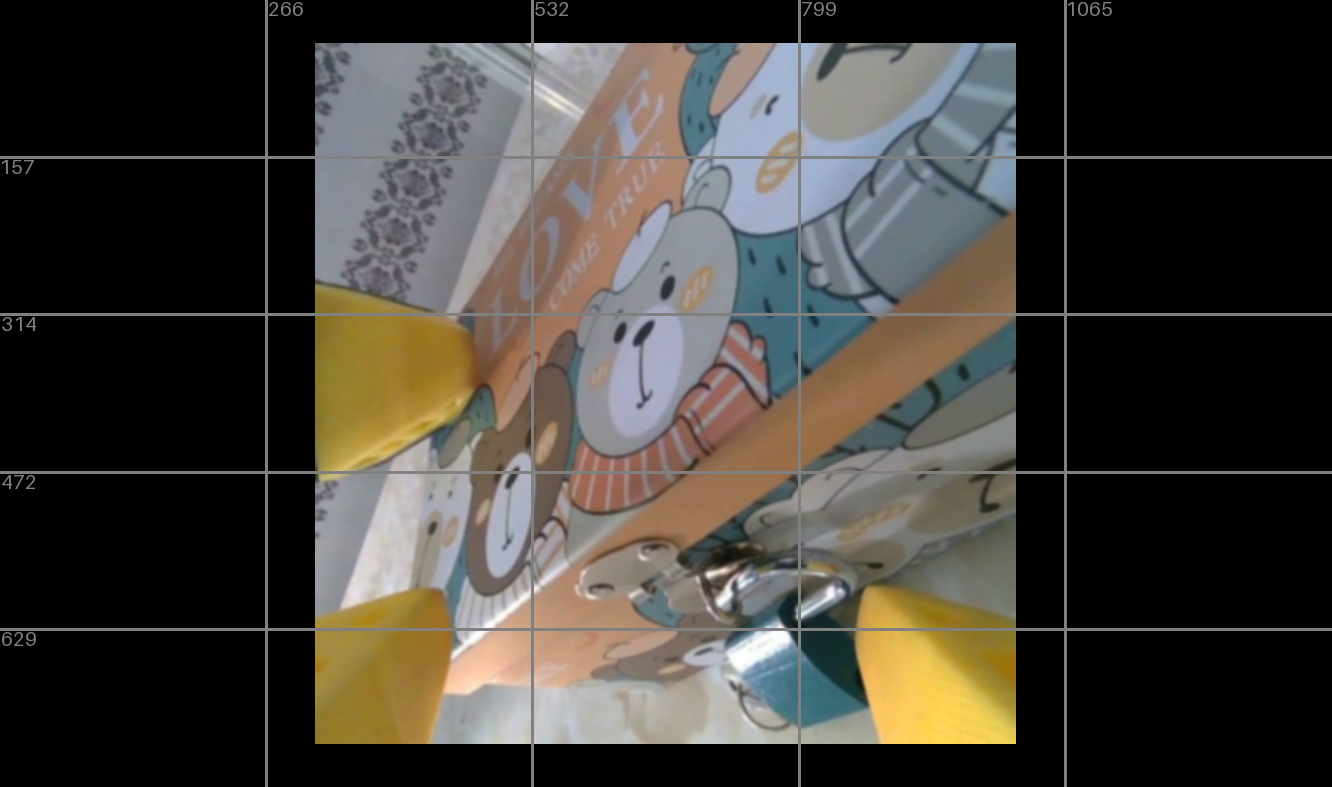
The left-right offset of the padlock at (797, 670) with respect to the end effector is 2.8 cm to the right.
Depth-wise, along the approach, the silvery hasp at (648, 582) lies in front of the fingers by 0.9 cm.
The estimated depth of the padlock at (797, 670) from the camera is 11.1 cm.
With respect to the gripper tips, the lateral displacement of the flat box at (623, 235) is 0.6 cm to the left.
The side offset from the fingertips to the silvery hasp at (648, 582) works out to 0.1 cm to the left.
